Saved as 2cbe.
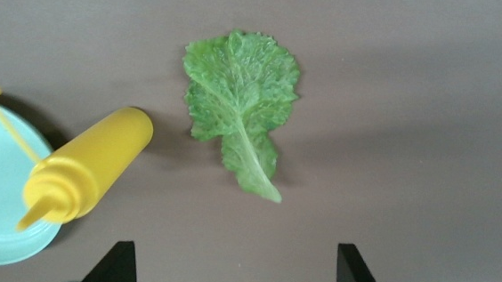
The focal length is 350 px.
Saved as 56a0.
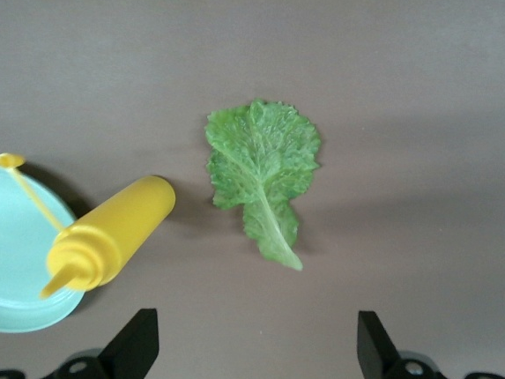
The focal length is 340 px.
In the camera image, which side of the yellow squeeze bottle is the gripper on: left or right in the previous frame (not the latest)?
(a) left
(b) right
(b)
